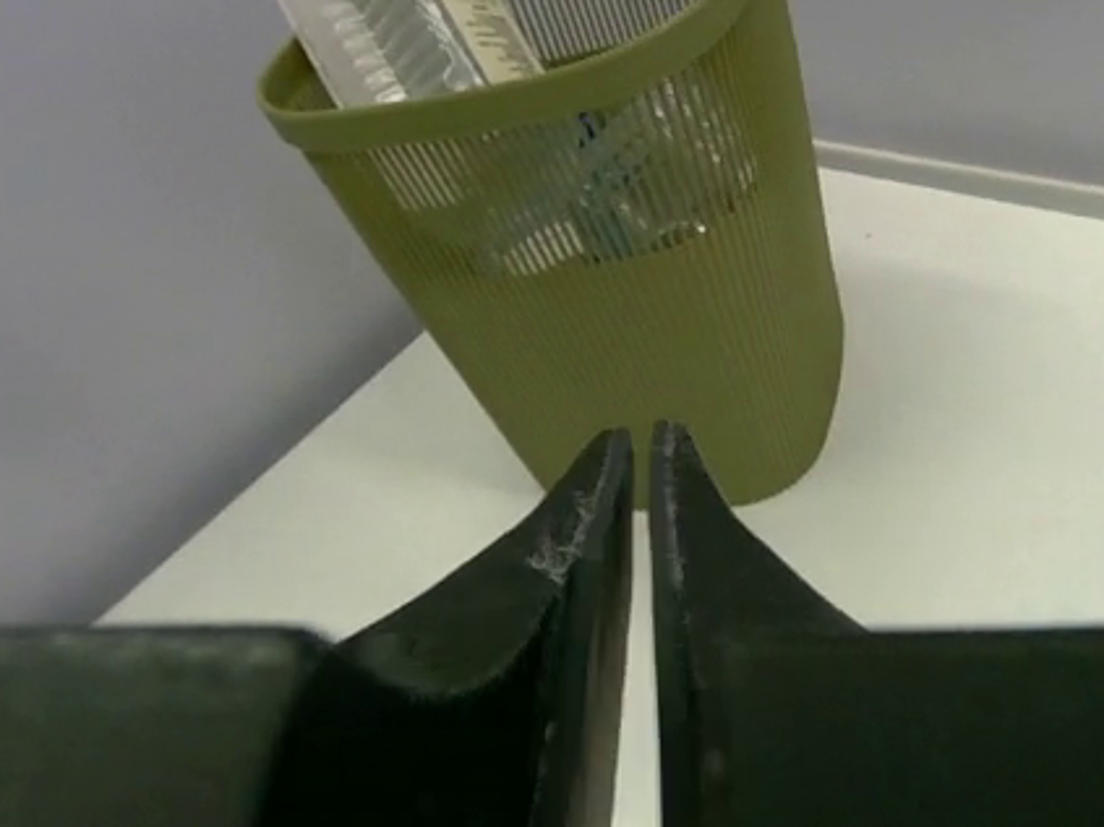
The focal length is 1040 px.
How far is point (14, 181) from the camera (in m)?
0.622
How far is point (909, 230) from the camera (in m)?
0.745
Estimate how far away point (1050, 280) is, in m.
0.664
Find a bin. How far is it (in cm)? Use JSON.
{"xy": [601, 225], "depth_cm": 45.8}
